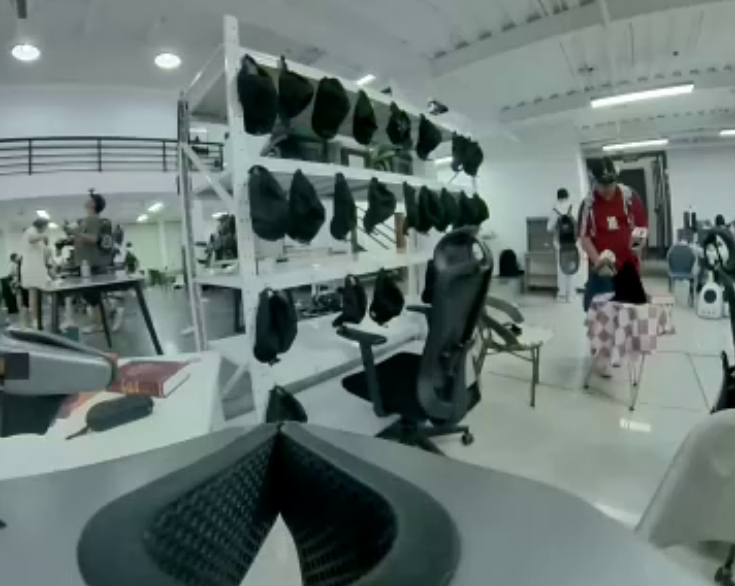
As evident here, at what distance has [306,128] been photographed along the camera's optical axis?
1.335 meters

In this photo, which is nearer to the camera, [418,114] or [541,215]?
[418,114]

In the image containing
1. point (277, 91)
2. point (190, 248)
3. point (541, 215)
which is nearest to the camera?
point (277, 91)

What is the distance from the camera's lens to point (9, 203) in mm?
3193

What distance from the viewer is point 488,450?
1.623m

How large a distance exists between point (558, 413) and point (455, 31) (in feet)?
10.231

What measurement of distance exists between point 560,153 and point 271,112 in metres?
5.553

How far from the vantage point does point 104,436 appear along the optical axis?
49.7 cm

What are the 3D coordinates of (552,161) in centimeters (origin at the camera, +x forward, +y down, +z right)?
(492.1, -211.6, 321.8)

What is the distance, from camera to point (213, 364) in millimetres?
963

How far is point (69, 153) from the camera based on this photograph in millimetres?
3942

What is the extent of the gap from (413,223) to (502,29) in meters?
2.400

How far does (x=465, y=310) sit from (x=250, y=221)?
0.967 metres

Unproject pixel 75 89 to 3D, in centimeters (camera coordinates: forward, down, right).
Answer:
(363.3, -401.7, -548.2)

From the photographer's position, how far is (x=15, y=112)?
288.3cm

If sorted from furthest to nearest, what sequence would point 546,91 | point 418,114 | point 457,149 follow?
1. point 546,91
2. point 457,149
3. point 418,114

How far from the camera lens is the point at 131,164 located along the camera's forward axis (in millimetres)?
4855

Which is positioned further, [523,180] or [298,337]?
[523,180]

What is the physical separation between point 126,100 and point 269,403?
7112 mm

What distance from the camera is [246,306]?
0.986m

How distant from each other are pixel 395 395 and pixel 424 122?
147.1 centimetres

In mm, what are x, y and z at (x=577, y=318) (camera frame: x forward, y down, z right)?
(3723, 341, 2602)

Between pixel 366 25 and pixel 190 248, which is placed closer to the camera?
pixel 190 248
